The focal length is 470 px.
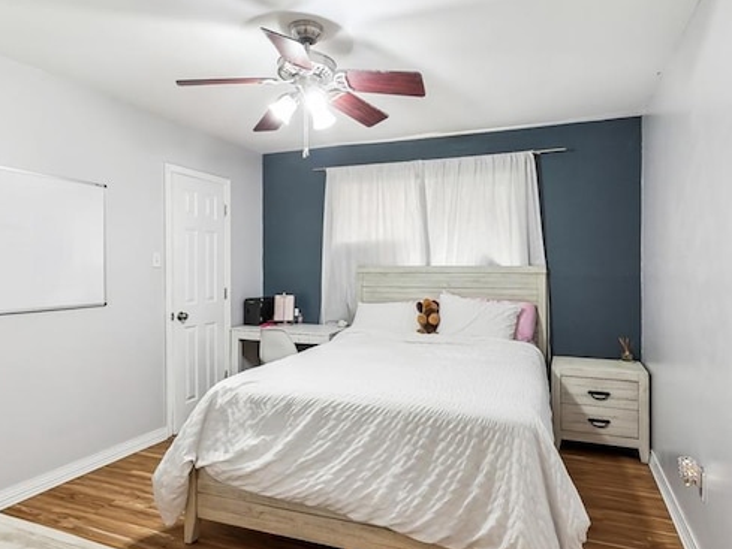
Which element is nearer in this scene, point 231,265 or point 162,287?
point 162,287

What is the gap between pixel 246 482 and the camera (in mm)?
2060

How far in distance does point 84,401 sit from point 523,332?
9.69 feet

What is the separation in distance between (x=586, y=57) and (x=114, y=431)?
12.1 feet

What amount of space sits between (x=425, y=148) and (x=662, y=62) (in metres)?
1.90

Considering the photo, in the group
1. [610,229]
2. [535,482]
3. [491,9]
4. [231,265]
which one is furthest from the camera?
[231,265]

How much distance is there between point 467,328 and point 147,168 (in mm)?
2571

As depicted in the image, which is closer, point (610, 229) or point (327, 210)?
point (610, 229)

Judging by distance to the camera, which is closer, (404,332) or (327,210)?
(404,332)

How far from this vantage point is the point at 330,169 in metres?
4.35

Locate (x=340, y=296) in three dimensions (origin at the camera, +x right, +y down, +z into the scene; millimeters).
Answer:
(-225, 207, 4300)

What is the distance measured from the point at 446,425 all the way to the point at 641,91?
2.54m

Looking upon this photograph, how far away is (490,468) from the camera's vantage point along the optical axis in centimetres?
169

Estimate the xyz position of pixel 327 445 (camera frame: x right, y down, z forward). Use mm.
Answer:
(-158, 709, 1947)

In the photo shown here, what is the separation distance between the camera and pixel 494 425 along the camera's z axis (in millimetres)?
1720

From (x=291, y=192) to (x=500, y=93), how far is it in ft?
7.51

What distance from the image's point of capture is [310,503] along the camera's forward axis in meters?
1.93

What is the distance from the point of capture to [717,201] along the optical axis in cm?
162

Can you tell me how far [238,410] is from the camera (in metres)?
2.14

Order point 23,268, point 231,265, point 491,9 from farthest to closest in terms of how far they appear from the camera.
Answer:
1. point 231,265
2. point 23,268
3. point 491,9

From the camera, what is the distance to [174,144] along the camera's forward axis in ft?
12.1

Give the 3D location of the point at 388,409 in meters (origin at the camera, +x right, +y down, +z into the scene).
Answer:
(0.09, 0.55, 1.90)

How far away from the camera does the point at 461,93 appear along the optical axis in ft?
9.91
